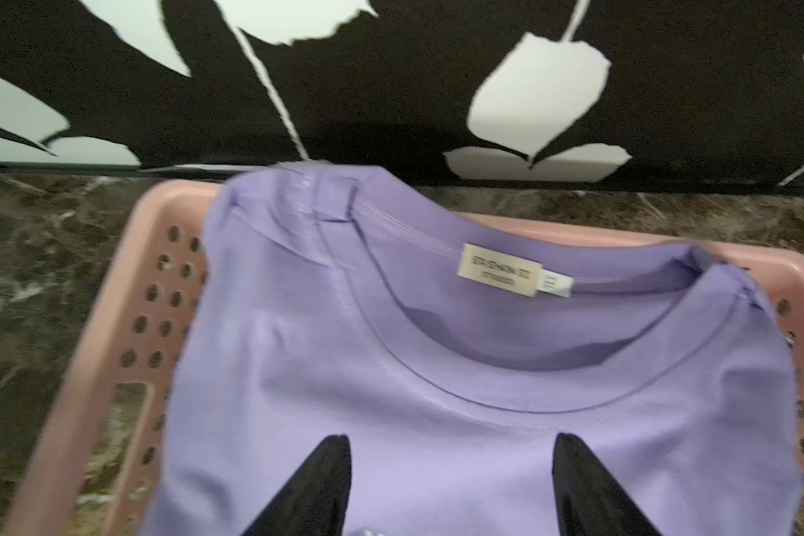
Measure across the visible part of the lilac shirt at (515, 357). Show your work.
Physical size ≈ 26.9 cm
Opposite edges: (183, 357), (789, 357)
Size in pixels = 789 − 183 = 606 px
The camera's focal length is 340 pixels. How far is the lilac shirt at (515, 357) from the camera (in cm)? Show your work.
Distance = focal length × physical size / size in pixels = 340 × 26.9 / 606 = 15.1 cm
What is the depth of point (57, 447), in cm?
13.5
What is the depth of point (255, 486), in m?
0.154
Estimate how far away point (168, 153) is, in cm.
27.0
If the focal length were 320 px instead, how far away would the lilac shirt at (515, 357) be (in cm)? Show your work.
Distance = focal length × physical size / size in pixels = 320 × 26.9 / 606 = 14.2 cm
